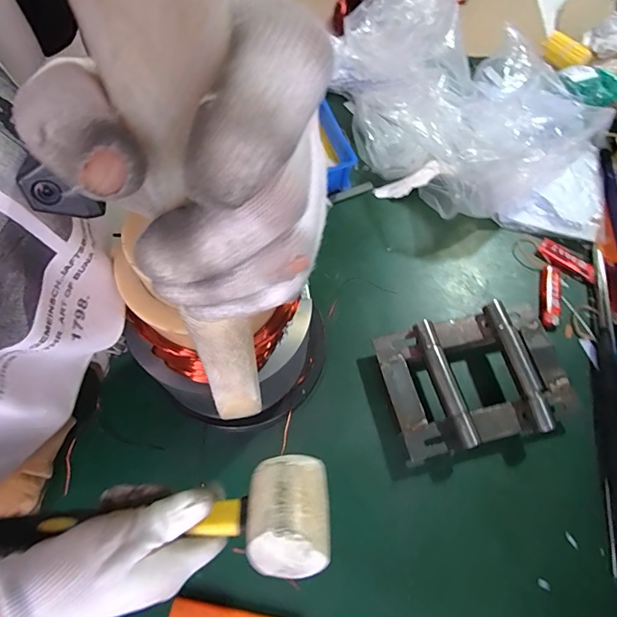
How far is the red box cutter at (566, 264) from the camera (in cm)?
53.4
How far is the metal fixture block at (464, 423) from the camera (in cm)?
45.1
